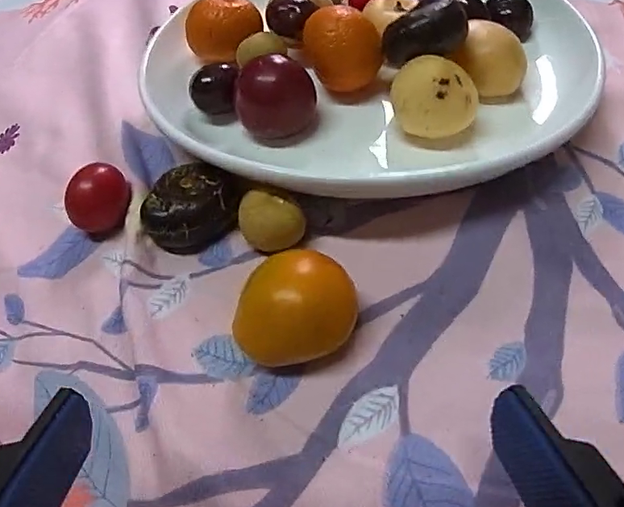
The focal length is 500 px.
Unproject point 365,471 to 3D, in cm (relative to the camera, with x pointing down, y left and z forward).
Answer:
(7.0, -1.8, 14.8)

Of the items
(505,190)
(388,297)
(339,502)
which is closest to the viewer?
(339,502)

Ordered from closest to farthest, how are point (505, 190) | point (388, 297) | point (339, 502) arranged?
point (339, 502), point (388, 297), point (505, 190)

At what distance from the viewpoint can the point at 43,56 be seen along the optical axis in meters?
0.361

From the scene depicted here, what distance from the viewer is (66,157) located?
266 mm

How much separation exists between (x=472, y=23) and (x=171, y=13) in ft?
0.760

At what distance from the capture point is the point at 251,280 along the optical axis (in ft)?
0.540

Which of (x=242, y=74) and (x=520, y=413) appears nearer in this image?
(x=520, y=413)

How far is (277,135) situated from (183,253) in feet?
0.228

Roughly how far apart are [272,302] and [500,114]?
6.06 inches

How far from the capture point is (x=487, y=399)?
6.10 inches

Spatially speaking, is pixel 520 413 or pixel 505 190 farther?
pixel 505 190

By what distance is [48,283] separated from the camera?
20.8 centimetres

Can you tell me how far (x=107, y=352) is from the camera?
182 millimetres

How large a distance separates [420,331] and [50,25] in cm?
45.2

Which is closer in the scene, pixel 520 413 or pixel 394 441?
pixel 520 413

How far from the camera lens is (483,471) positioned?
14.1cm

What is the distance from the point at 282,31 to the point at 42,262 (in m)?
0.174

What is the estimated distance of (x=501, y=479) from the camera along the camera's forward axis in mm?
138

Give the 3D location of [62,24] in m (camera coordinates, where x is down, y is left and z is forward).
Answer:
(-0.221, 0.238, 0.397)

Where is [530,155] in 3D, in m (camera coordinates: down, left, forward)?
(-0.037, -0.084, 0.174)

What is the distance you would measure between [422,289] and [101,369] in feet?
0.420

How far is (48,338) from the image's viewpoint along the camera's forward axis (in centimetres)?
18.9
